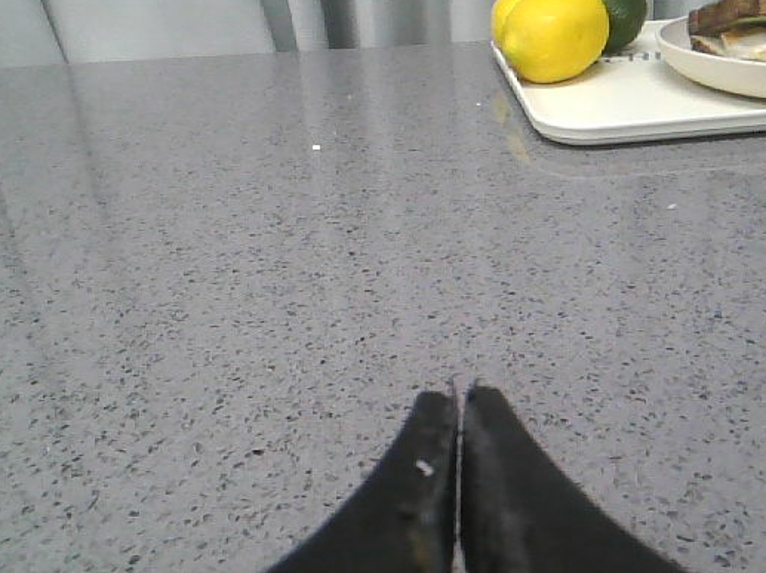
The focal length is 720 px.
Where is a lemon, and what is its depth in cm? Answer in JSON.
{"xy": [557, 27], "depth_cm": 49.2}
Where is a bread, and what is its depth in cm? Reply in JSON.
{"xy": [751, 5], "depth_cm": 47.0}
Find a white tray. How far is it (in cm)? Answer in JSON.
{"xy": [628, 99], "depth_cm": 48.2}
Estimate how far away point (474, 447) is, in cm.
10.2
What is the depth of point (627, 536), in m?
0.075
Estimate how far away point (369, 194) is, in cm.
36.8
